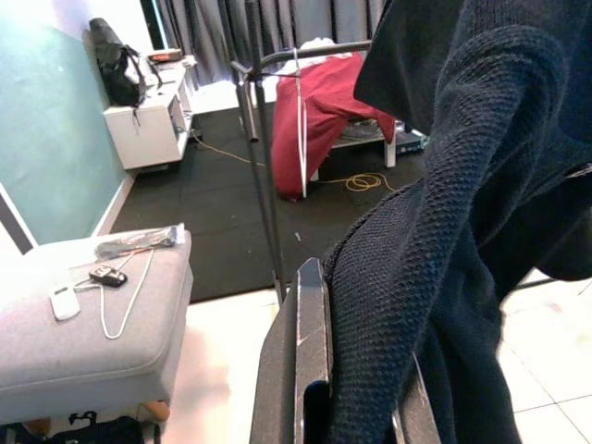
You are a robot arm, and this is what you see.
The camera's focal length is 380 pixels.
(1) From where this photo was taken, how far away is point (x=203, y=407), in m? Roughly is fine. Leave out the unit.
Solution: 1.02
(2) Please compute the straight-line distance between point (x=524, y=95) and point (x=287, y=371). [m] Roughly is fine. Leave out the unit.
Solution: 0.07
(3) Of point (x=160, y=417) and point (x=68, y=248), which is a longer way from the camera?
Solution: point (x=68, y=248)
